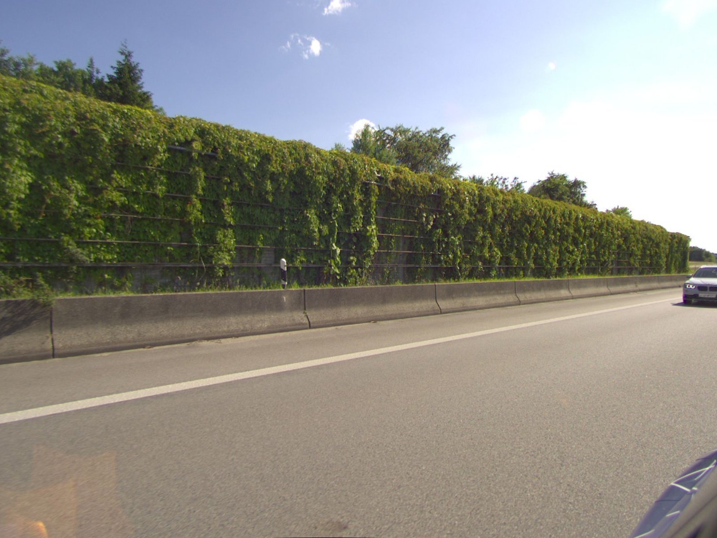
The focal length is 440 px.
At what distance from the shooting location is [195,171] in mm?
9880

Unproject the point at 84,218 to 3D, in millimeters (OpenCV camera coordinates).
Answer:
(-5382, -959, 8385)

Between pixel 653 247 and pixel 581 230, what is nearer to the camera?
pixel 581 230

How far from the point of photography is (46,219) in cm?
797

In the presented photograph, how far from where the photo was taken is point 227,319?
868 centimetres

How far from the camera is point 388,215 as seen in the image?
14.8m

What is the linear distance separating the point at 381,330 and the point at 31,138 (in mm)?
7706

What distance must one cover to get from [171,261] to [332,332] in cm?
398

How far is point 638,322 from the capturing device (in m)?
11.9

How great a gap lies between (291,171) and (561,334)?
7.36 m

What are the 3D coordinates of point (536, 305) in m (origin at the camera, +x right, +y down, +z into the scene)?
(6.31, 1.26, 16.40)

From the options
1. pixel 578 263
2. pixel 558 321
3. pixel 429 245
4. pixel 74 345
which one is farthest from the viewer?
pixel 578 263

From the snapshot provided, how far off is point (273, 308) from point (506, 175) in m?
69.3

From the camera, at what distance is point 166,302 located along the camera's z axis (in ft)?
25.9

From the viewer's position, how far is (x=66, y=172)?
804 centimetres

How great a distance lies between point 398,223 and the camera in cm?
1505

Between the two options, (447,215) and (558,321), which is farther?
(447,215)

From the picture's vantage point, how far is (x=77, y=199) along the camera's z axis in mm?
8133

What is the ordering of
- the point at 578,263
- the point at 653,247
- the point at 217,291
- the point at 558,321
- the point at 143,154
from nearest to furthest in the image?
the point at 217,291 < the point at 143,154 < the point at 558,321 < the point at 578,263 < the point at 653,247

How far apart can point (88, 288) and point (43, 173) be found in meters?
2.28

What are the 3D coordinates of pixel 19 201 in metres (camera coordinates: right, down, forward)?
(-6.03, -1.16, 7.50)

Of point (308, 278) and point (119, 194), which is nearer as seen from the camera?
point (119, 194)

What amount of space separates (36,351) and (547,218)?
21.3 m
